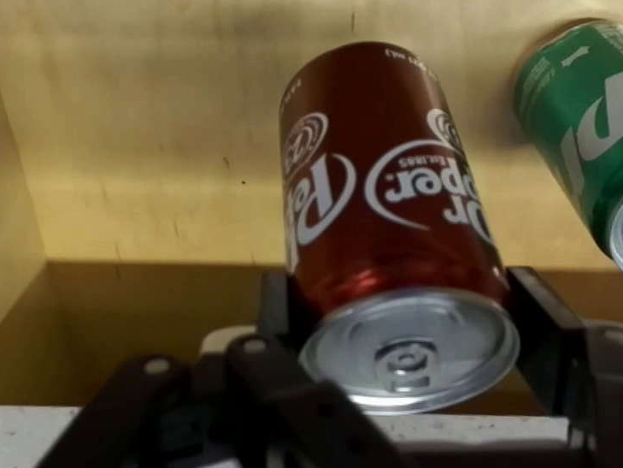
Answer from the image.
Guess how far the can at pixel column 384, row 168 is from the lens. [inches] 6.4
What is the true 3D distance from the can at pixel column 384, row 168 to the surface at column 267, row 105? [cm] 13.9
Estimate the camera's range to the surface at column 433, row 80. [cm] 20.4
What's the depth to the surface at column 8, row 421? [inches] 9.0
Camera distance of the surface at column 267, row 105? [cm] 28.9
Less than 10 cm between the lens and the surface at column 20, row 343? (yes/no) no
